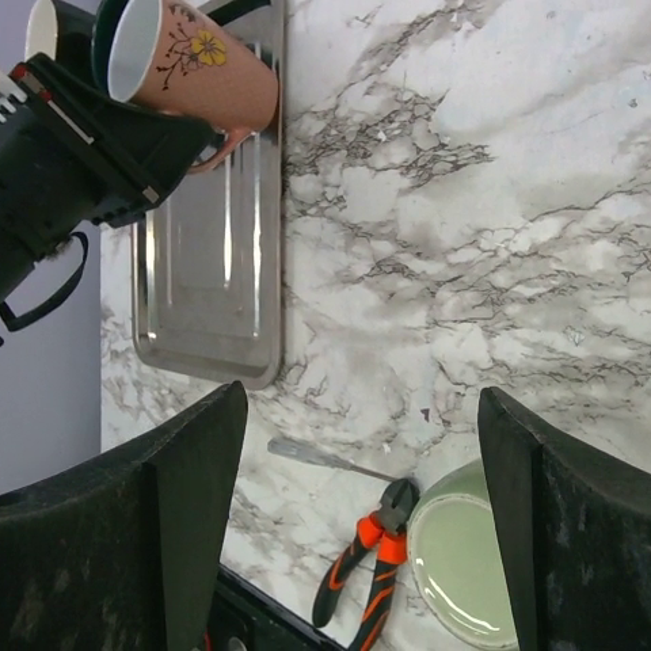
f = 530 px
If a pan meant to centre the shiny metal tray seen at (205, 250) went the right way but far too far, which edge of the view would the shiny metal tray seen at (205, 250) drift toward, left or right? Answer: Right
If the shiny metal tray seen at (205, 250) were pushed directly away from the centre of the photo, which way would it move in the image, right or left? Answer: Left
